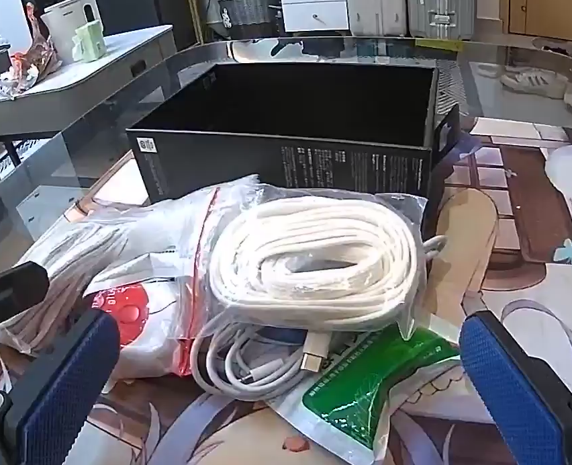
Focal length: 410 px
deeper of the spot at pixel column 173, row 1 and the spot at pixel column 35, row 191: The spot at pixel column 173, row 1
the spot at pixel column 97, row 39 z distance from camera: 112 cm
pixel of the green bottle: No green bottle visible
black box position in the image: column 291, row 139
